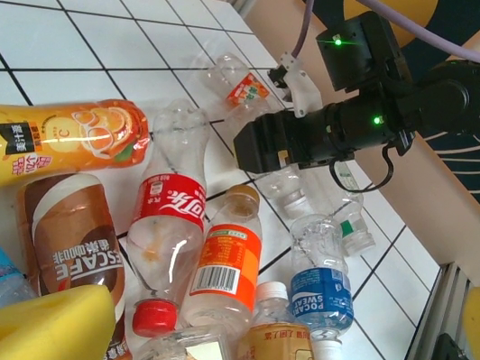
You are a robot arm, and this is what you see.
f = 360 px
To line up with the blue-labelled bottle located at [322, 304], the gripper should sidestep right.
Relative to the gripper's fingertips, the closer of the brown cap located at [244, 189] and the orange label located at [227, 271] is the orange label.
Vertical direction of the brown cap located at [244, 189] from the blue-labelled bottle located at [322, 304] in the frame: up
